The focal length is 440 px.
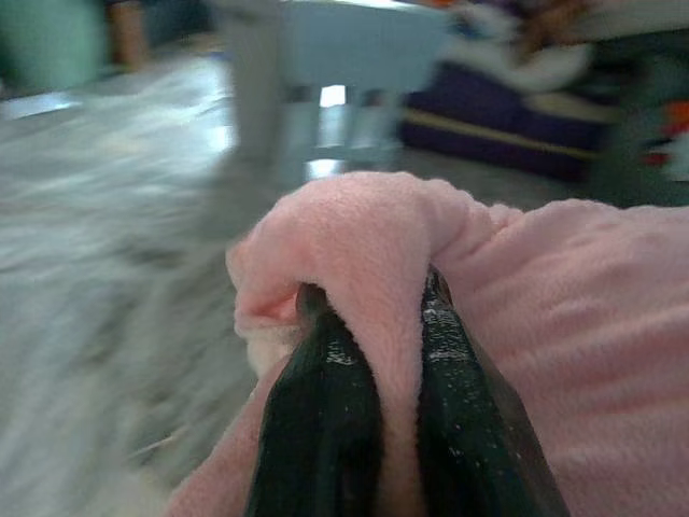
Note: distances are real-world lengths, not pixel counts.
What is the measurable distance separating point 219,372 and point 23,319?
450mm

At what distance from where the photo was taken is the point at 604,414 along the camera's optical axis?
7.8 cm

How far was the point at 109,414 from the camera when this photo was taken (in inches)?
33.44

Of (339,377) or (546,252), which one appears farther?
(546,252)

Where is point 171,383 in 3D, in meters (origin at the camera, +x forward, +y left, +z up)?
(0.896, 0.364, -0.255)

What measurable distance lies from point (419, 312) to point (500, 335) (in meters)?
0.039

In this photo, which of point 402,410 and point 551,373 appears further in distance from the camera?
point 551,373

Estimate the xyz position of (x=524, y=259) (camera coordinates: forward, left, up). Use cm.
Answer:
(11.8, -4.7, 0.0)

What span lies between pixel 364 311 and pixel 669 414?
0.056 m

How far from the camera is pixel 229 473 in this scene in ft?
0.222

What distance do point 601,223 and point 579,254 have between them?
0.067 ft

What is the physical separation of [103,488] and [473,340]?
94.4 cm

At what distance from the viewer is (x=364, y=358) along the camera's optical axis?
6.2 cm

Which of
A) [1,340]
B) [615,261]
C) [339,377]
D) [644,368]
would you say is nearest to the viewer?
[339,377]

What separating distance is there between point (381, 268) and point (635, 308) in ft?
0.204

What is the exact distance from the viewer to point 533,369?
0.290 feet

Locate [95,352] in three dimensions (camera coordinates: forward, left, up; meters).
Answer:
(0.921, 0.536, -0.197)

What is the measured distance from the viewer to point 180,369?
919 millimetres

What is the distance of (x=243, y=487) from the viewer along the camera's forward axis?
2.59 inches

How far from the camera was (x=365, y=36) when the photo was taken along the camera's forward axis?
938 mm

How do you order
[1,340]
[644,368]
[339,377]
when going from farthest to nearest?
[1,340] > [644,368] > [339,377]

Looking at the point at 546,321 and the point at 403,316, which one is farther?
the point at 546,321

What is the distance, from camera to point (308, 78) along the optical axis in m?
0.988
